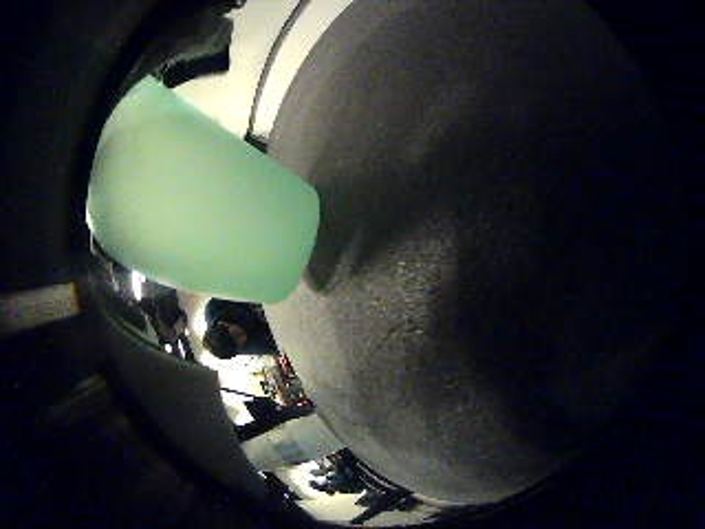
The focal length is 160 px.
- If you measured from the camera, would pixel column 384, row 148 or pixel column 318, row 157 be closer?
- pixel column 384, row 148
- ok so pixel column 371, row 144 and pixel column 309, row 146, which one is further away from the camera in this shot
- pixel column 309, row 146
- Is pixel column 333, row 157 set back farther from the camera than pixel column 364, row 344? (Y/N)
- Y
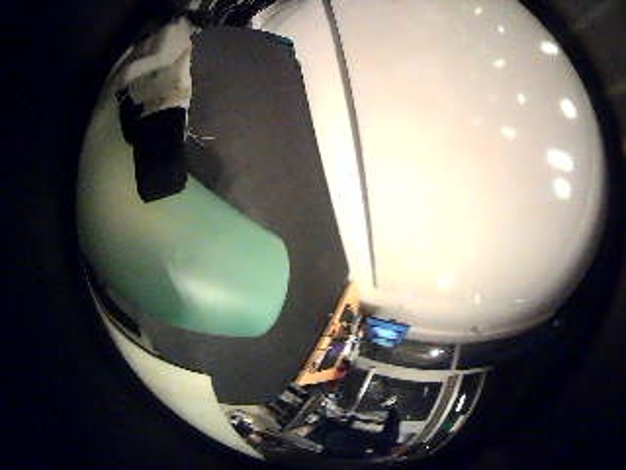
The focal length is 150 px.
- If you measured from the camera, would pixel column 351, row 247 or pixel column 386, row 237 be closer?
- pixel column 386, row 237
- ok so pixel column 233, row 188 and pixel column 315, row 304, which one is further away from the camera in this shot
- pixel column 315, row 304
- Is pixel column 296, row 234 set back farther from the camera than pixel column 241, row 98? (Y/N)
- Y
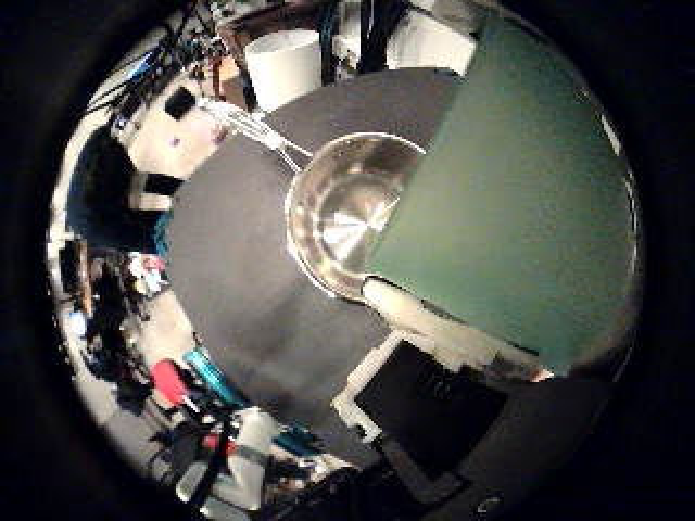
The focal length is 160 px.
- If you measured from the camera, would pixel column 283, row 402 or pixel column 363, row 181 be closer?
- pixel column 363, row 181
